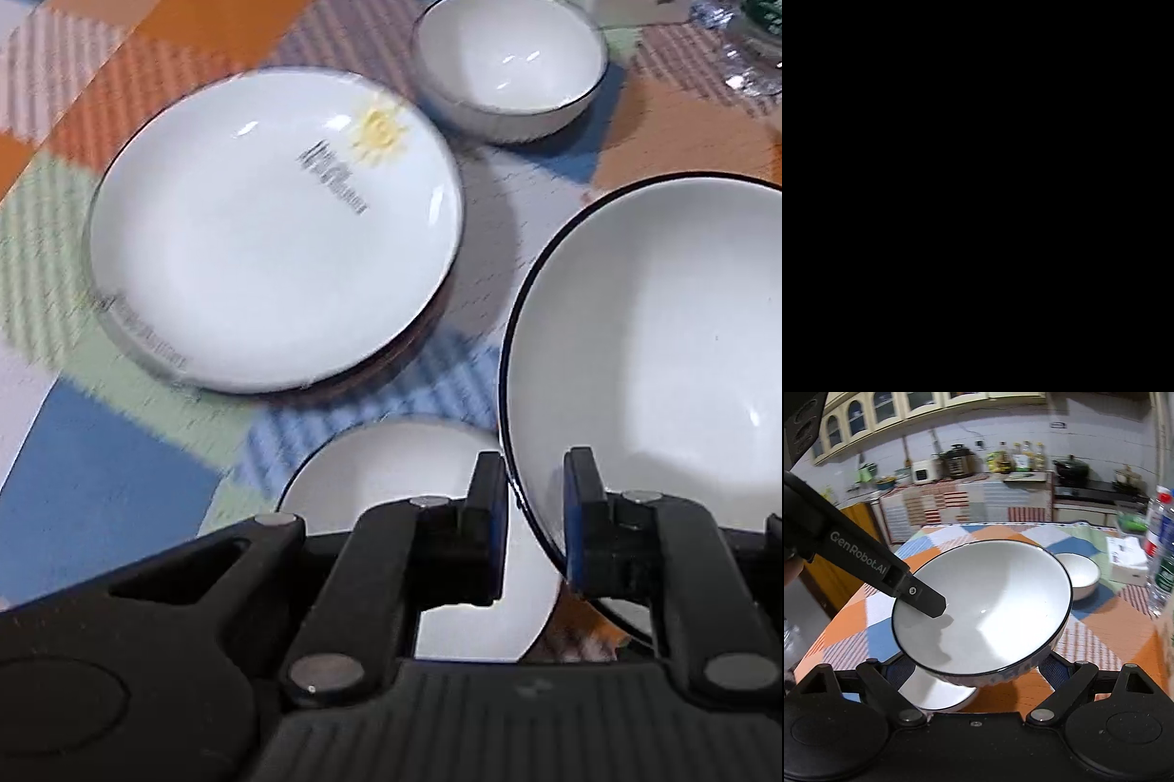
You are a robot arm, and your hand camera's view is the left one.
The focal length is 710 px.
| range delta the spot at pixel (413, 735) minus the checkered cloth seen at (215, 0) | -17.0 inches. |
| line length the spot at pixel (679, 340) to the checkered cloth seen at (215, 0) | 18.9 inches. |
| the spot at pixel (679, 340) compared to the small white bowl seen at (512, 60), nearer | The spot at pixel (679, 340). |
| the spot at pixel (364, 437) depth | 12.0 inches. |
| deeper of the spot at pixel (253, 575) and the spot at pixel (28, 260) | The spot at pixel (28, 260). |
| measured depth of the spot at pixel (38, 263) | 16.0 inches. |
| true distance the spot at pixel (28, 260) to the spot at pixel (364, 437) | 10.3 inches. |
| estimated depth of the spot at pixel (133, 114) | 17.6 inches. |
